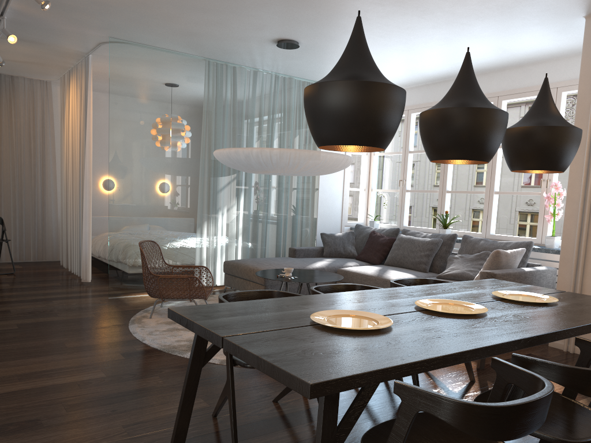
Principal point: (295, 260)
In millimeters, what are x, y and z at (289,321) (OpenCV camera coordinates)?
(-26, 261, 2181)

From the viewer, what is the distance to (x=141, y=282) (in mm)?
5867

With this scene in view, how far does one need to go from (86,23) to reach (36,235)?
397 cm

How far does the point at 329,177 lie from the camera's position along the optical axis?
23.8ft

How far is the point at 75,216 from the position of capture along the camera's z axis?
22.2 ft

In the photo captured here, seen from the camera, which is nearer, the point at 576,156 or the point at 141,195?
the point at 576,156

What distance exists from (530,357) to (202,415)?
173cm

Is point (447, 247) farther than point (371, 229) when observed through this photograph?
No

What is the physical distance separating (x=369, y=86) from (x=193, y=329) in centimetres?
118

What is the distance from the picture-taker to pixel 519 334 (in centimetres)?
214

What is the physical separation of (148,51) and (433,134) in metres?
4.28

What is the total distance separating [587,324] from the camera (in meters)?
2.38

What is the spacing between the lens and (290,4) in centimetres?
422

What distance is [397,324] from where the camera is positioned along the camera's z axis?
2.21 meters

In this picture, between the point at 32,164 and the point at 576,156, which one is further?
the point at 32,164

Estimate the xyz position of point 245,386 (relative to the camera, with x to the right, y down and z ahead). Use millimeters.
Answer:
(-317, 803, 3244)

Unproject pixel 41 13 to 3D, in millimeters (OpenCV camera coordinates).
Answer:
(-2346, -2279, 4720)

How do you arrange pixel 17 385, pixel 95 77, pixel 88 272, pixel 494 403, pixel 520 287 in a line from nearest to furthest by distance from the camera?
pixel 494 403 < pixel 17 385 < pixel 520 287 < pixel 88 272 < pixel 95 77

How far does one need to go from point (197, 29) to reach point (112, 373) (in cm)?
342

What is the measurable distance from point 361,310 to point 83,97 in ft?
17.2

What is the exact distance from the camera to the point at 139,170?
5695mm

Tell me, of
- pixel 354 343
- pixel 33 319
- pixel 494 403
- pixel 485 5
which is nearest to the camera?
pixel 494 403

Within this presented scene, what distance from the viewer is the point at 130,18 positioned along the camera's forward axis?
4734mm
